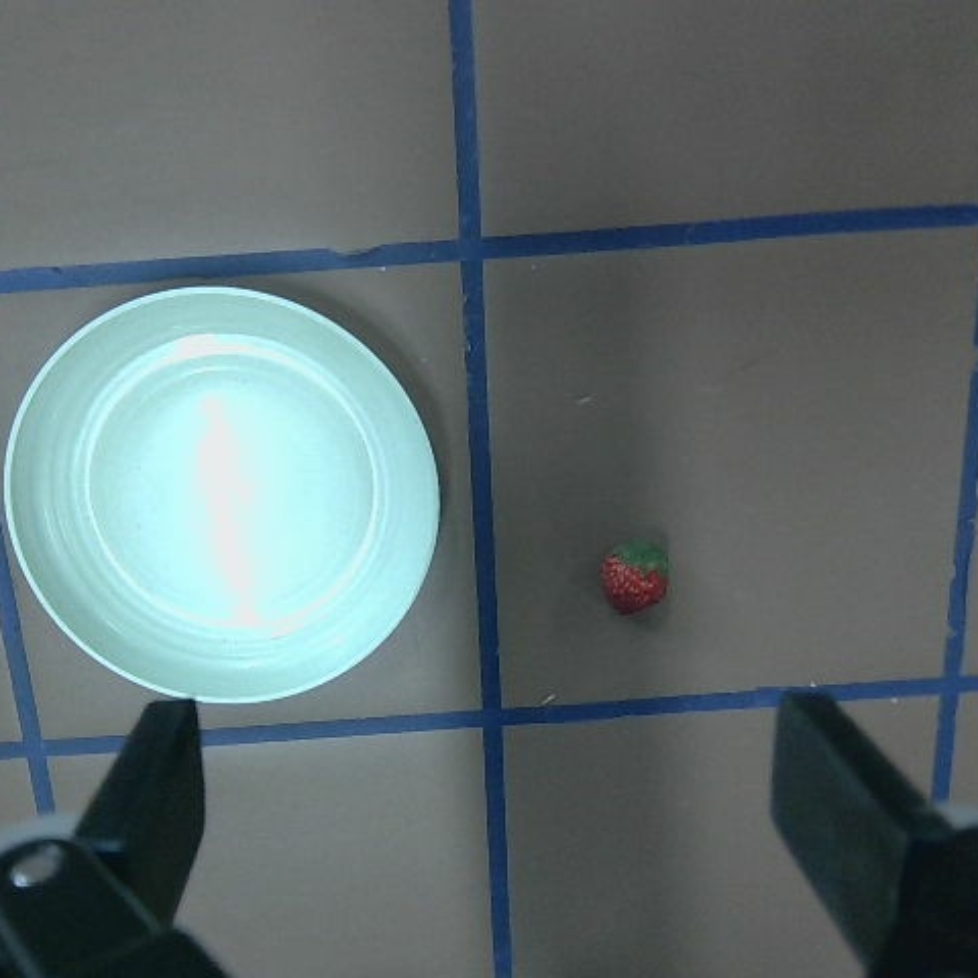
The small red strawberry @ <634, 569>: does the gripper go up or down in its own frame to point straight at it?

down

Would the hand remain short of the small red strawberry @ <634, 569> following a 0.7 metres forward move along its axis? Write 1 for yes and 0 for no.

0

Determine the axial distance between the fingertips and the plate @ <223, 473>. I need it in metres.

0.292

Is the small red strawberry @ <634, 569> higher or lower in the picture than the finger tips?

higher

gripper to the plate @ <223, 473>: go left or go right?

left

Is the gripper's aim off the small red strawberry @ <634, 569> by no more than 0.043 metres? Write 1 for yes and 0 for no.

0

